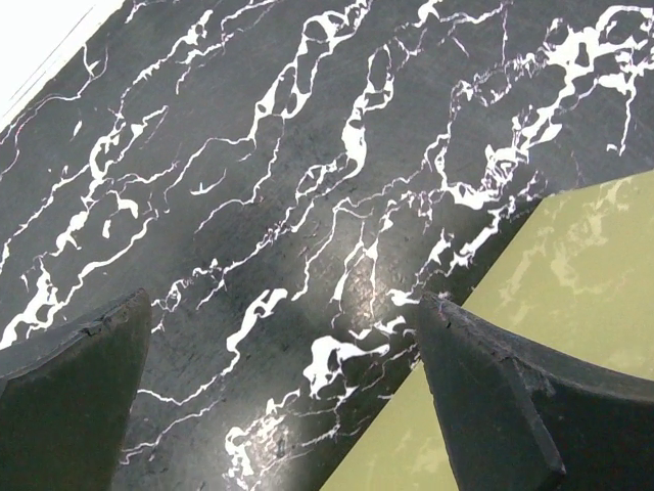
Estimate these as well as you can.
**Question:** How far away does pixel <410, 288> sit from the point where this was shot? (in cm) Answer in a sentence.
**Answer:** Relative to the camera, pixel <410, 288> sits at a depth of 28.7 cm.

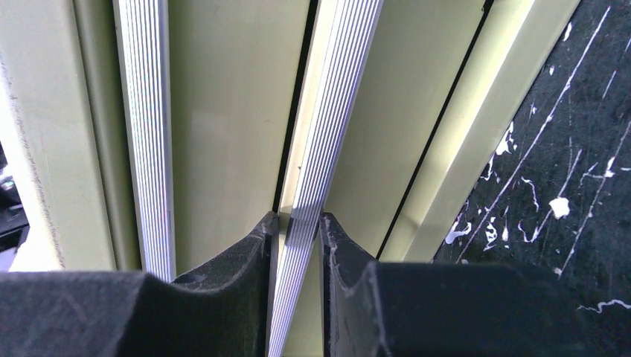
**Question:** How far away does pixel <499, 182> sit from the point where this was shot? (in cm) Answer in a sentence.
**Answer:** Relative to the camera, pixel <499, 182> sits at a depth of 12.4 cm.

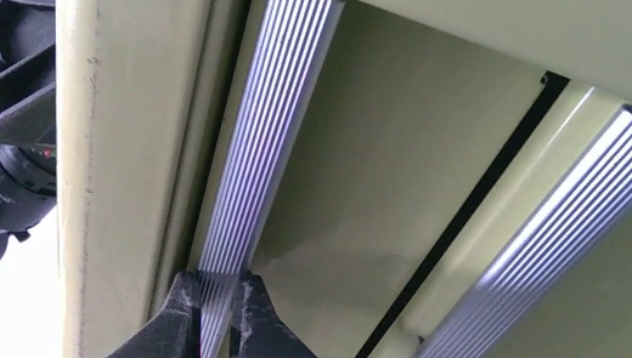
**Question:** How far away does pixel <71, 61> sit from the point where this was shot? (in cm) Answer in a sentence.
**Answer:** Relative to the camera, pixel <71, 61> sits at a depth of 10.6 cm.

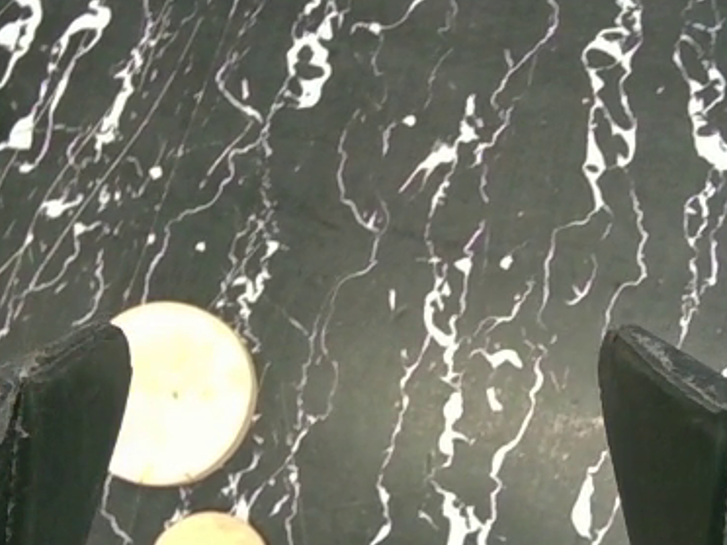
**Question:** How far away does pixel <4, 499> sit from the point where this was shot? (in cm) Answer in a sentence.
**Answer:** Relative to the camera, pixel <4, 499> sits at a depth of 10.6 cm.

